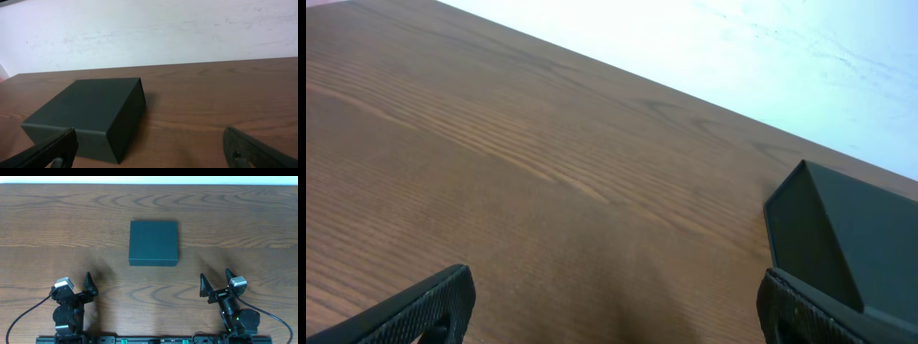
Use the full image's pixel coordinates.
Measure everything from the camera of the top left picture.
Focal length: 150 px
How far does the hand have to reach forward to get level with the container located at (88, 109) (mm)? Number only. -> 173
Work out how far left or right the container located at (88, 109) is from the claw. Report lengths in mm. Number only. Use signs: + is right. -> -116
